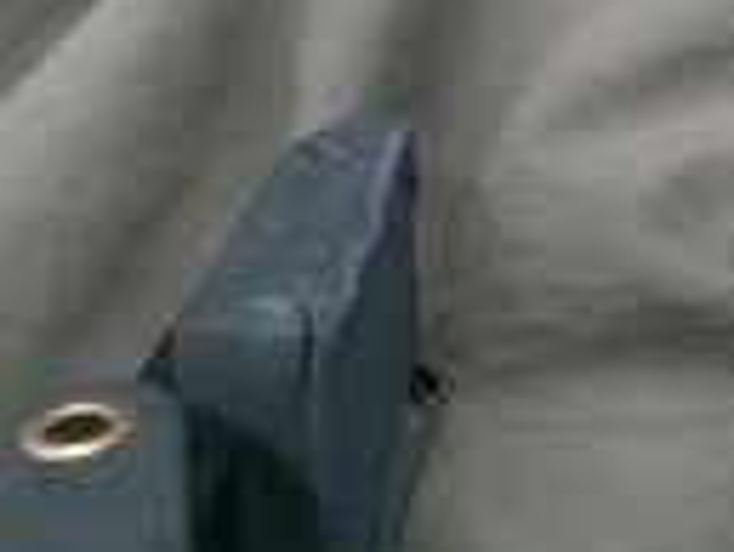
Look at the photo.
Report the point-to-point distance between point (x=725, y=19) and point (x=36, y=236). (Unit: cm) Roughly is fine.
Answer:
6 cm
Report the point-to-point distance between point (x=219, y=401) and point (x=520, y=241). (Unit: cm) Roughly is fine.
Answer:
4 cm
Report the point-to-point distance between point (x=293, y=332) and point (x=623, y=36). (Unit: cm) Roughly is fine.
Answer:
6 cm
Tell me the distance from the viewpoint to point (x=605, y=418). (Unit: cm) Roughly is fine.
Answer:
10 cm
